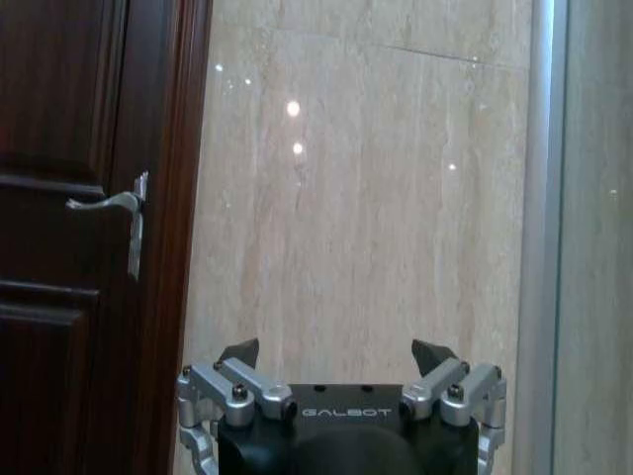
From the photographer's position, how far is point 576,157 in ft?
1.598

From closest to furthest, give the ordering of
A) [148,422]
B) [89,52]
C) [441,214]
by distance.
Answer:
[148,422]
[441,214]
[89,52]

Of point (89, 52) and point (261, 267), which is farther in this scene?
point (89, 52)

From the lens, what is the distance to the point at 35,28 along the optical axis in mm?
585

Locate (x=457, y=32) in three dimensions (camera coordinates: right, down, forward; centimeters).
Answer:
(22.9, -26.5, 52.8)

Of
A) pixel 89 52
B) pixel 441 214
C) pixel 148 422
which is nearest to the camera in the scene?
pixel 148 422

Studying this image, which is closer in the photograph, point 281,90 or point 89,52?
point 281,90

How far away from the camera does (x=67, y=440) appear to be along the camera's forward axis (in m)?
0.562

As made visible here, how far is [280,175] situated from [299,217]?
5.7 cm

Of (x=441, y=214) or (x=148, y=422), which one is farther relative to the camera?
(x=441, y=214)

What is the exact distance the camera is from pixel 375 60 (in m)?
0.517

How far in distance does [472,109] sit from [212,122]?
423 mm

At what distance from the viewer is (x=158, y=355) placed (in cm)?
45.3

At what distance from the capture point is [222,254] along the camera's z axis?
0.488 metres

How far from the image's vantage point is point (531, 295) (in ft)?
1.650

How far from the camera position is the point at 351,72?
51.3 centimetres

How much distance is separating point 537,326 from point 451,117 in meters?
0.281

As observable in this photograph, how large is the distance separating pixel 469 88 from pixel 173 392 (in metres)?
0.586

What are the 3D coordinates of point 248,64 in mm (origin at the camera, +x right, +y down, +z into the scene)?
(-113, -212, 502)

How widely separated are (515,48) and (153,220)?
2.043 ft

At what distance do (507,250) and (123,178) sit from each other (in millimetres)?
682

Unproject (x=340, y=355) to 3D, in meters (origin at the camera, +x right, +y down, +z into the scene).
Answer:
(0.032, 0.130, 0.494)

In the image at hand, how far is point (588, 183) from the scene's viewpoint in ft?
1.721
